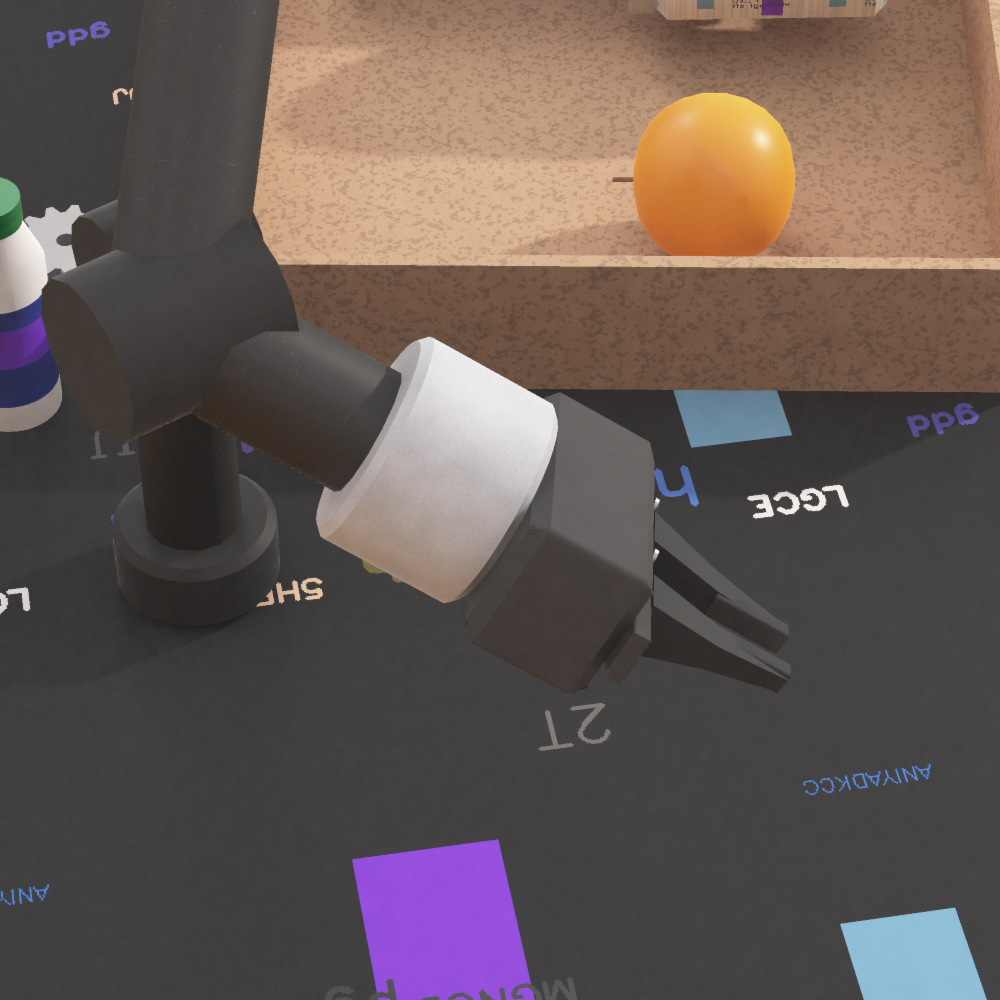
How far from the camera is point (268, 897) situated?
4.583 ft

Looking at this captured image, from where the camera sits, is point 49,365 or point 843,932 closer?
point 843,932

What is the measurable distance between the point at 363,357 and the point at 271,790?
16.14 inches

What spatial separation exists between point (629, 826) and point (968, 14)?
0.564 m

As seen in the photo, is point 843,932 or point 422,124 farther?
point 422,124

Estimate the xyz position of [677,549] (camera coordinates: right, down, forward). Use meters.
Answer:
(0.057, 0.016, 1.109)

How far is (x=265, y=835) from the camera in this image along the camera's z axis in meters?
1.420

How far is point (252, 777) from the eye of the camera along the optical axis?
1.443m

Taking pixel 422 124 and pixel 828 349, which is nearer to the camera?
pixel 828 349

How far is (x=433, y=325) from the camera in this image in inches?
62.54

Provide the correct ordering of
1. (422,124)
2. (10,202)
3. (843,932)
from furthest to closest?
1. (422,124)
2. (10,202)
3. (843,932)

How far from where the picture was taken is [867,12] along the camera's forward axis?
5.738ft

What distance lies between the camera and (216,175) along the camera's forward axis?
1049 millimetres

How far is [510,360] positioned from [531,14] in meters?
0.290

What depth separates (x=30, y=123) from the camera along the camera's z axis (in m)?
1.761

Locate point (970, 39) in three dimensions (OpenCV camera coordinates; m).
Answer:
(0.242, -0.237, 1.778)

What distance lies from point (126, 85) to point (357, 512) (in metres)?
0.780

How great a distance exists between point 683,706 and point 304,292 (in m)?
0.269

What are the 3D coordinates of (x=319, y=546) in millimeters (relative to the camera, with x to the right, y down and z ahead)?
(-80, 21, 1541)

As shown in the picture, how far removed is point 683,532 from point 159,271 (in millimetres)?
547

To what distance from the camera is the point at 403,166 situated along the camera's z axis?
172.9 centimetres

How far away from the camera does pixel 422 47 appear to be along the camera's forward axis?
1.800m

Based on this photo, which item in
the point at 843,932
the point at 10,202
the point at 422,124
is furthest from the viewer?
the point at 422,124
